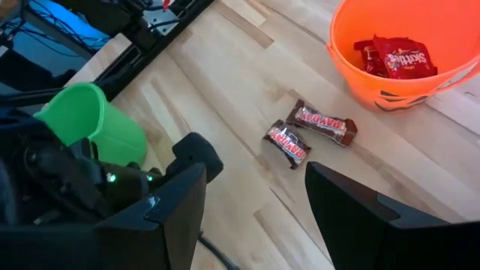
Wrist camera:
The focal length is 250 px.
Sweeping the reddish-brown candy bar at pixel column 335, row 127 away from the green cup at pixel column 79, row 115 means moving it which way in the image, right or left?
Right
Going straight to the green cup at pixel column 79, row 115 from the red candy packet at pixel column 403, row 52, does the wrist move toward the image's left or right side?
Left
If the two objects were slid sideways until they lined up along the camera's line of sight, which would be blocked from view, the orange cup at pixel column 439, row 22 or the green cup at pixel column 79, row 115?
The green cup
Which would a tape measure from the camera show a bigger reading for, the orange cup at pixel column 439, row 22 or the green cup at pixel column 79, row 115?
The green cup
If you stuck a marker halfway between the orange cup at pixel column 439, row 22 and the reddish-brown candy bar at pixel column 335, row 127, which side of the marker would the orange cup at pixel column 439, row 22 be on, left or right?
Right
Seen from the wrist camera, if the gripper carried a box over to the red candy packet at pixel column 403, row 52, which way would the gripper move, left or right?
Right
